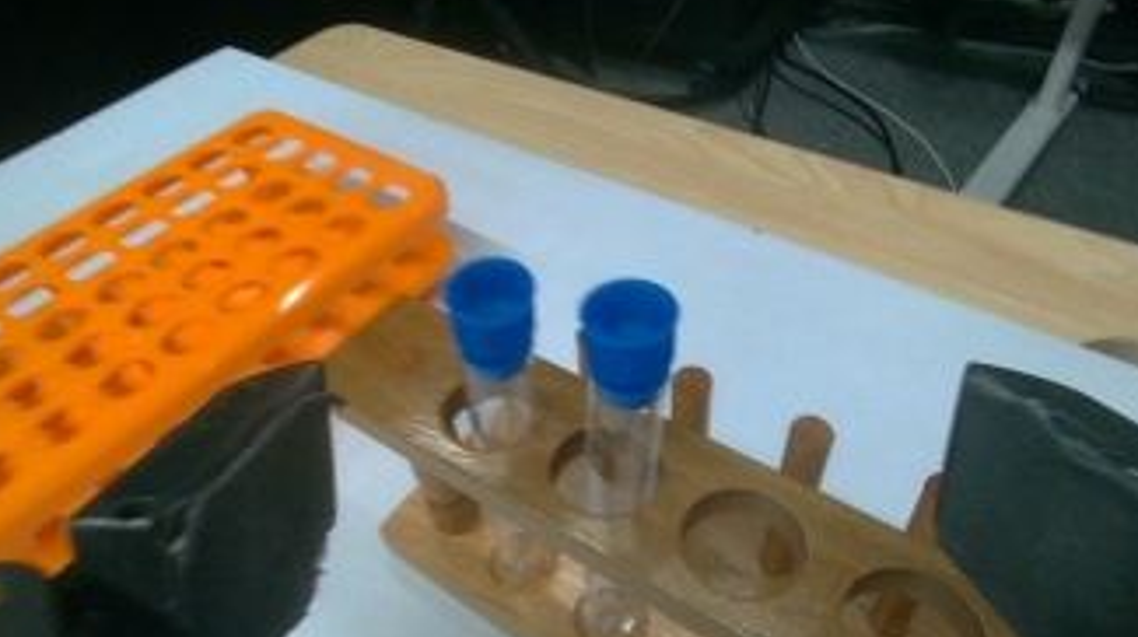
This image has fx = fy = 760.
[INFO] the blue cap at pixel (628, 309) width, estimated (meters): 0.014
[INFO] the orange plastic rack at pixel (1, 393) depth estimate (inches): 9.4
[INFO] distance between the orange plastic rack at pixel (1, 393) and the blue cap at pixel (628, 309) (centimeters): 21.8
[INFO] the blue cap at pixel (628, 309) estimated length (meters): 0.022
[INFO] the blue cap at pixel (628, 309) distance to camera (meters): 0.128
